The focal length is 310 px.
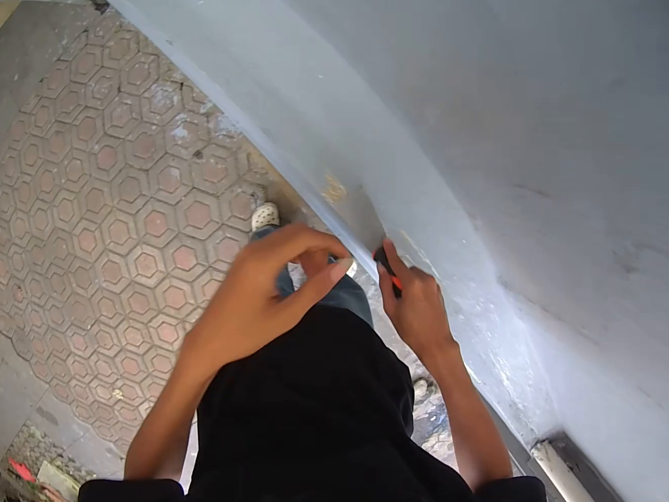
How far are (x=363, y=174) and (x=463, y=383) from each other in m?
0.318

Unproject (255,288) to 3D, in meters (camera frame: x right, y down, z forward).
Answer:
(-0.057, 0.027, 0.219)

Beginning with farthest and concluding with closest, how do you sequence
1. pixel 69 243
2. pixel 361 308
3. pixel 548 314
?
pixel 69 243 → pixel 361 308 → pixel 548 314

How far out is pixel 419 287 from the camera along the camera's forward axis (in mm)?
364

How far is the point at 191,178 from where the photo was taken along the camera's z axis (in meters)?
1.160

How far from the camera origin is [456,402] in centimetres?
33.8

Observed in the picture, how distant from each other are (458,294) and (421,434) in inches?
15.39

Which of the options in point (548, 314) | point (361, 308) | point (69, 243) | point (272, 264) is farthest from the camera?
point (69, 243)

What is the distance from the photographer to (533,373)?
0.629m

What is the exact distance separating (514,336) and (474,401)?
32.6cm

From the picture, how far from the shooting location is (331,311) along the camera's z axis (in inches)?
17.79

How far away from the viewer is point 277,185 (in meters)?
1.251

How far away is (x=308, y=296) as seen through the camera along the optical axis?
0.780 ft

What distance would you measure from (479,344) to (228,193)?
3.460 ft

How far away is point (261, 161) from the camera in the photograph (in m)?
1.197

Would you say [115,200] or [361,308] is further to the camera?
[115,200]

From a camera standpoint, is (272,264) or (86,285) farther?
(86,285)

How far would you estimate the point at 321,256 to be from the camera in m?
0.264

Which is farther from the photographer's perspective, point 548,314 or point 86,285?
point 86,285

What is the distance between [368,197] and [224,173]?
35.93 inches

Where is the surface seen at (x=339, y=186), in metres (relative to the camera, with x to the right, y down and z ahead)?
(0.008, -0.096, 0.458)

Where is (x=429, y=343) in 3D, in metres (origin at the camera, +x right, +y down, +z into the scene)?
(0.116, 0.110, 0.354)

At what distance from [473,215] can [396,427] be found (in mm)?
323
